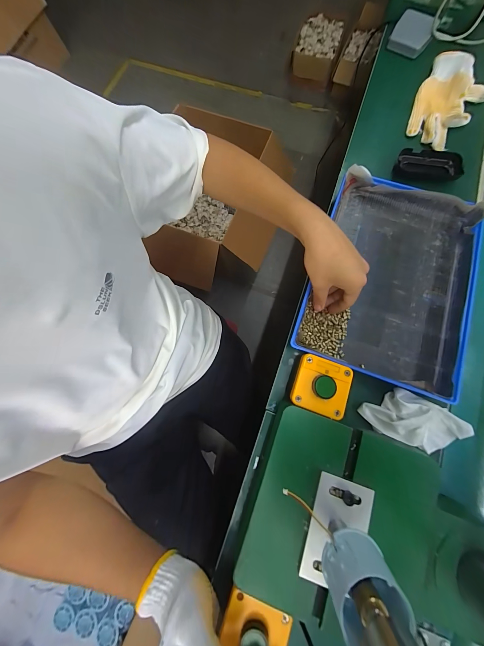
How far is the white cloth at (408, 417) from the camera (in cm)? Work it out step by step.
Opposite edges: (357, 409), (474, 433)
Real span ≈ 16.7 cm
Span in the image = √((474 - 357)² + (433 - 409)²) = 119 px
Focal length ≈ 250 px
Depth = focal length · real span / span in the image = 250 · 16.7 / 119 = 35.1 cm
